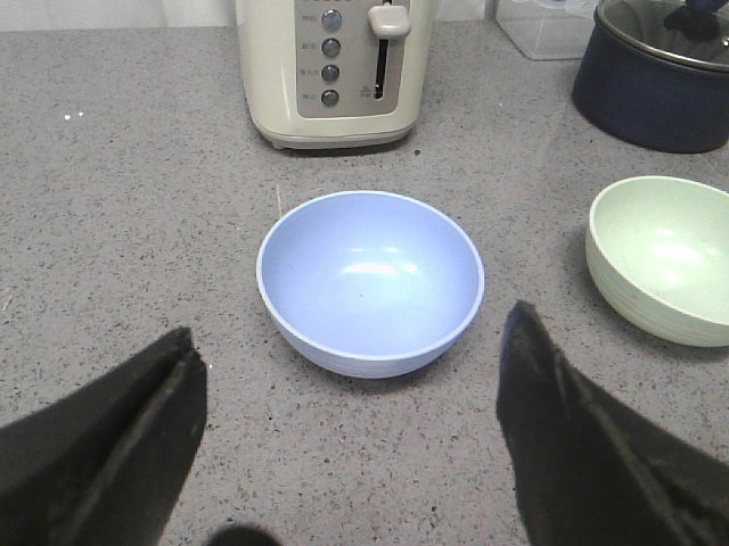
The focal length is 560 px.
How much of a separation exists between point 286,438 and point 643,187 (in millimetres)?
298

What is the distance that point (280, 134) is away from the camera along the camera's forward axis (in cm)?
46.6

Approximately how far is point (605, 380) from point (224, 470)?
23.1cm

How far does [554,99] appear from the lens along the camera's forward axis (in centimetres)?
58.4

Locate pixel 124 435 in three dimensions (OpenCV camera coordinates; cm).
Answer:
(-3.4, 2.6, 8.1)

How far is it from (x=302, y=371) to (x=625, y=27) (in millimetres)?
414

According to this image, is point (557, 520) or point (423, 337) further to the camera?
point (423, 337)

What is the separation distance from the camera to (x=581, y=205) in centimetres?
46.7

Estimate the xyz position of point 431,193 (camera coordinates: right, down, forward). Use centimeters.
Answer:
(5.5, -4.7, 46.6)

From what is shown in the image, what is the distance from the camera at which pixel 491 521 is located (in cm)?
28.8

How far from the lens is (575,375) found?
9.0 cm

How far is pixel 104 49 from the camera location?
59.8 cm

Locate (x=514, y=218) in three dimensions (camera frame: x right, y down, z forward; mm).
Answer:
(120, -25, 451)

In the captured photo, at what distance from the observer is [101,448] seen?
75 mm

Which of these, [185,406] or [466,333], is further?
[466,333]

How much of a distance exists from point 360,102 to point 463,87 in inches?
7.19

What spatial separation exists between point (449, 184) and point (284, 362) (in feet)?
0.71

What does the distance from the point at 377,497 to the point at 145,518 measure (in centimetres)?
22.8

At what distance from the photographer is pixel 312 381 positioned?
338 millimetres

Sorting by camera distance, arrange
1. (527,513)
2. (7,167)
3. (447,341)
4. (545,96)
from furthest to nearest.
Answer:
(545,96), (7,167), (447,341), (527,513)

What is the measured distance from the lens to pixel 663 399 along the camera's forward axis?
342mm

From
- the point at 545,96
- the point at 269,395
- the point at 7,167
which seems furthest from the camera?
the point at 545,96

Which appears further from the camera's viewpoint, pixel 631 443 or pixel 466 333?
pixel 466 333
